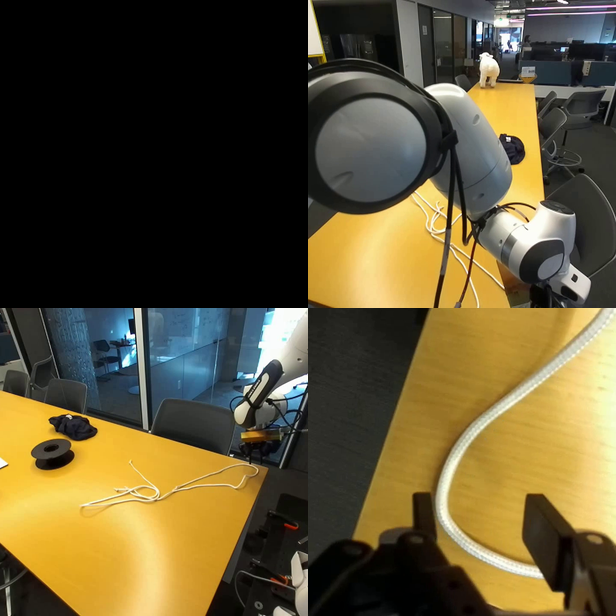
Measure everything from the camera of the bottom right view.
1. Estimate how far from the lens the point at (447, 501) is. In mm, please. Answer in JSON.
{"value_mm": 220}
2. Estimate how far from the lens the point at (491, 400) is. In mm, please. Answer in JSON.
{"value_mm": 207}
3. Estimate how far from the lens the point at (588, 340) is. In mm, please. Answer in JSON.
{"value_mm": 191}
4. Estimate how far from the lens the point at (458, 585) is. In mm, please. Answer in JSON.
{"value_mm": 97}
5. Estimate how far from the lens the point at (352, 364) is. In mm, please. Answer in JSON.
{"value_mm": 1158}
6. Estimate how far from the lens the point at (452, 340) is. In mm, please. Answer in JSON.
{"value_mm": 200}
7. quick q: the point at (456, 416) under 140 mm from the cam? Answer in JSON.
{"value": false}
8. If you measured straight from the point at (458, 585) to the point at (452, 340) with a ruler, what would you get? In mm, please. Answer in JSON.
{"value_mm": 135}
